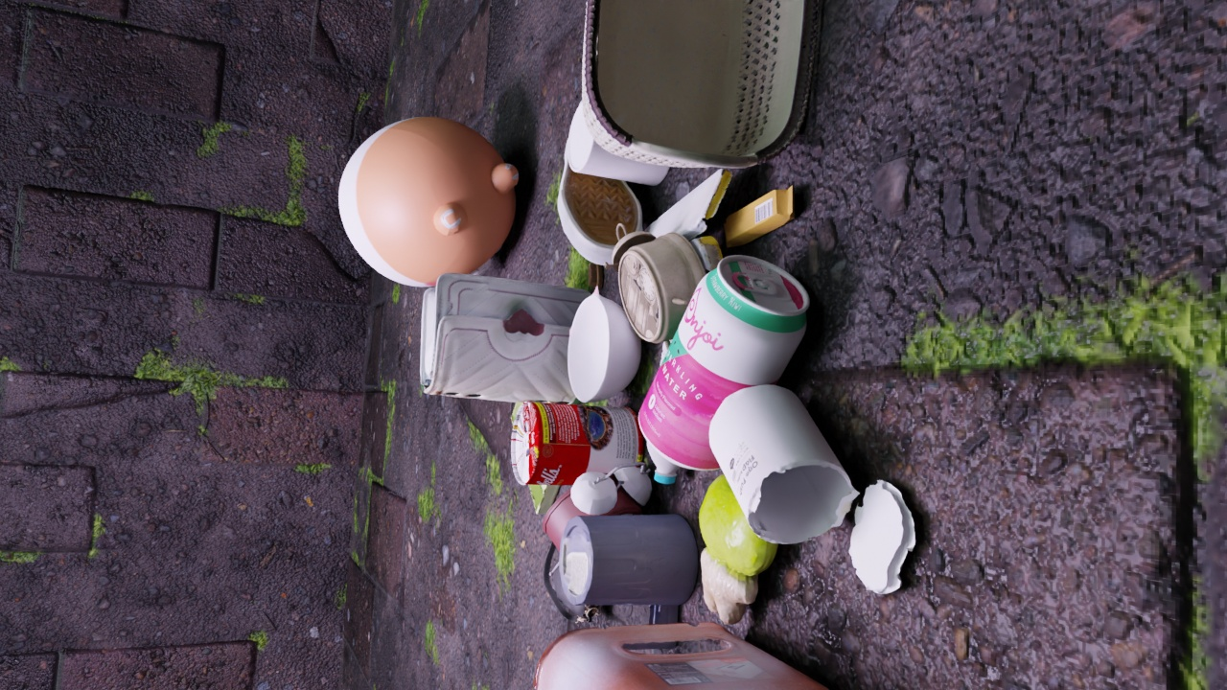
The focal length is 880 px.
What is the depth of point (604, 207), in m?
0.93
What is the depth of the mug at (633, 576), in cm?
80.4
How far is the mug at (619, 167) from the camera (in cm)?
92.7
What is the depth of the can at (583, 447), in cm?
92.3
